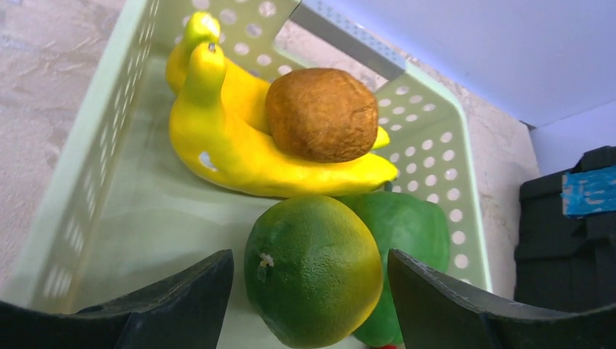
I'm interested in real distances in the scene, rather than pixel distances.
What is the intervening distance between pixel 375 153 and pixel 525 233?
0.269m

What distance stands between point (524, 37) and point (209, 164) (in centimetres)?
39.9

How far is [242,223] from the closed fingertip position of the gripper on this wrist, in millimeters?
63

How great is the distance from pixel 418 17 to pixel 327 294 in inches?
12.83

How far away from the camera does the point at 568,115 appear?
542 millimetres

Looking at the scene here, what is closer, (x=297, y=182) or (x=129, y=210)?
(x=129, y=210)

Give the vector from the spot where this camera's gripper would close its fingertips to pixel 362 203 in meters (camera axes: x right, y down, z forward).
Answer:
(0.031, -0.021, 0.038)

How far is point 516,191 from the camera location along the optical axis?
0.445 metres

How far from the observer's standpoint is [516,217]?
16.54 inches

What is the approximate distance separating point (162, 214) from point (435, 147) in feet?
0.621

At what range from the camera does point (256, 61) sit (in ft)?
0.630

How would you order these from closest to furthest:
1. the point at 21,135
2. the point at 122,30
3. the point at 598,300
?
the point at 122,30 < the point at 21,135 < the point at 598,300

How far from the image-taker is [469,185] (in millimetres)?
206

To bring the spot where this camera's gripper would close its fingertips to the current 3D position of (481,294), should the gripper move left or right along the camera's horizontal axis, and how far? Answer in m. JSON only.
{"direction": "right", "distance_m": 0.048}

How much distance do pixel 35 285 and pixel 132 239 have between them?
7.6cm

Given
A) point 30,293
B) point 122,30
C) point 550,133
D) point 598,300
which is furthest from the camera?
point 550,133

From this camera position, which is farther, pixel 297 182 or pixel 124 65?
pixel 297 182

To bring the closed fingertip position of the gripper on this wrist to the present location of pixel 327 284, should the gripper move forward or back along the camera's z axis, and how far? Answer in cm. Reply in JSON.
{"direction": "back", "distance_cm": 2.1}

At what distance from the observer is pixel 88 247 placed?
14.5 cm

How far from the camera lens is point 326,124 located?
0.161m

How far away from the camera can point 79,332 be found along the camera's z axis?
50 millimetres

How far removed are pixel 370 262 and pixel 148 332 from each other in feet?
0.304

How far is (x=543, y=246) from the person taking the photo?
0.364 m

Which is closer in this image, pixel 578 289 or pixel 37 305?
pixel 37 305

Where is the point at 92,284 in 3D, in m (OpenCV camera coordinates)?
(-0.101, 0.048, 0.142)

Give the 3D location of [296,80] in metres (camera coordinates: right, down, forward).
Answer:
(-0.009, -0.050, 0.162)

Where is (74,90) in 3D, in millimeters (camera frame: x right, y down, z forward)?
(-124, -46, 162)
